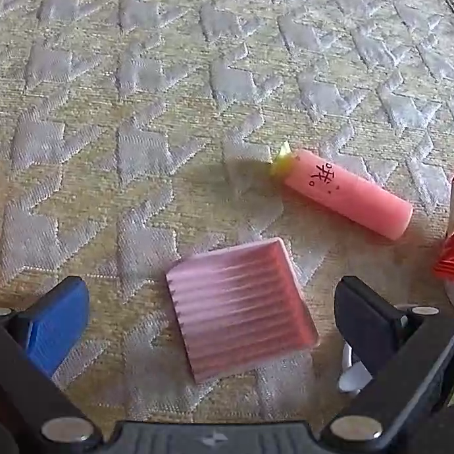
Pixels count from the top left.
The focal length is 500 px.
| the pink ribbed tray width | 4.3 cm |
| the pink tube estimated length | 5.9 cm |
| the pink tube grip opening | 1.7 cm |
